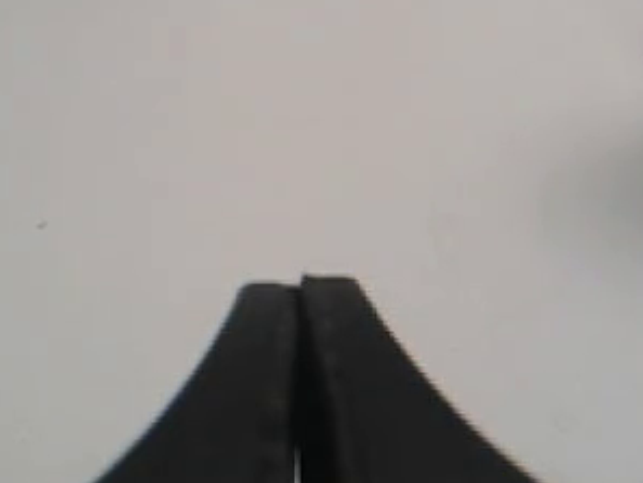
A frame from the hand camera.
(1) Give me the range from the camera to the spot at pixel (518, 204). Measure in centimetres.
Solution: 40.4 cm
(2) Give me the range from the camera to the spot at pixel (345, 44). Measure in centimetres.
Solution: 49.1 cm
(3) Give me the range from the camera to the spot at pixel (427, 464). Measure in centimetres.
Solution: 8.0 cm
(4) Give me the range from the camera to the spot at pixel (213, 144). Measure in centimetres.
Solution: 43.6 cm
